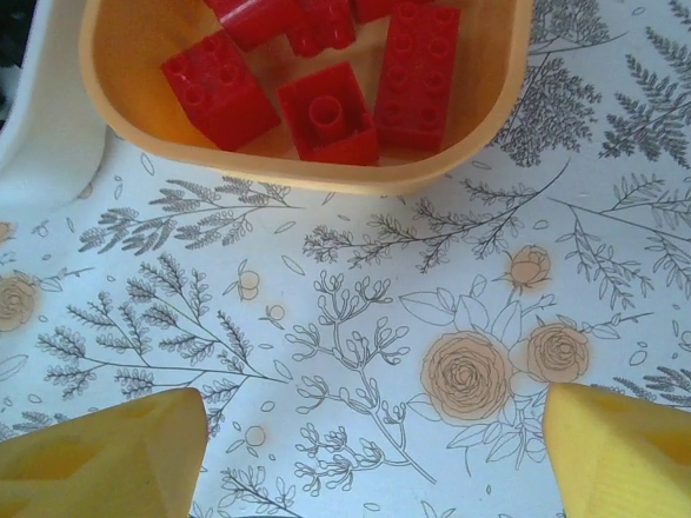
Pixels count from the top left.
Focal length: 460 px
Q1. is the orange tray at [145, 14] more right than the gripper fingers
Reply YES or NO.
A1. NO

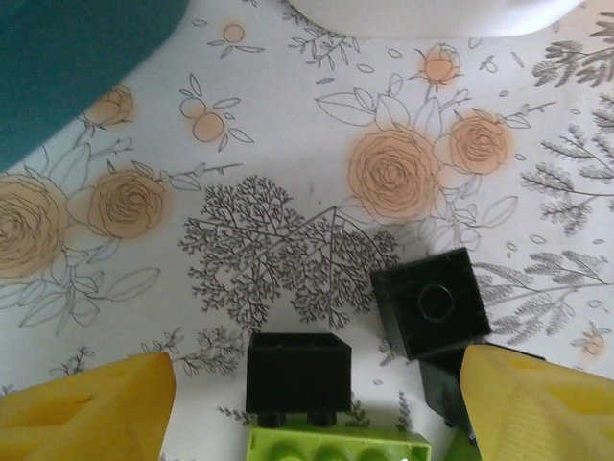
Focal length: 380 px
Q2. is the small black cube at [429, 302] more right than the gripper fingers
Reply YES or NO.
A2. YES

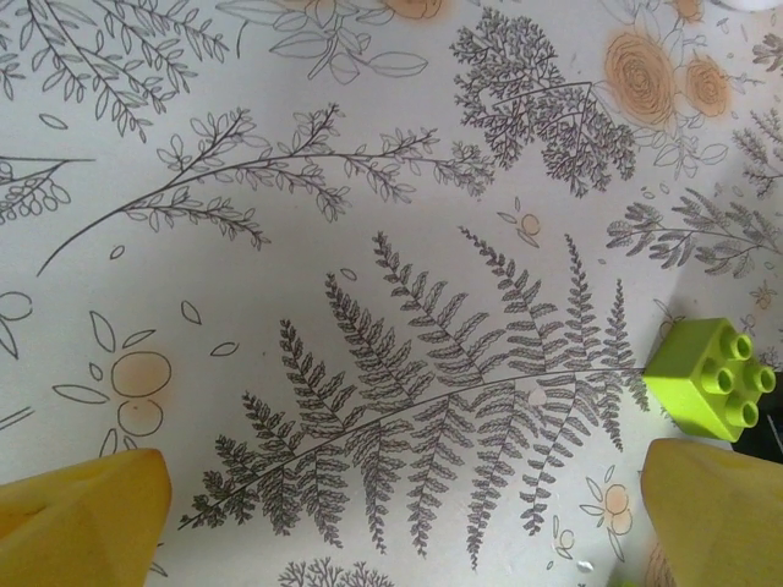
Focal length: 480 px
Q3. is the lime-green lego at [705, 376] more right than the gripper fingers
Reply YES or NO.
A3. YES

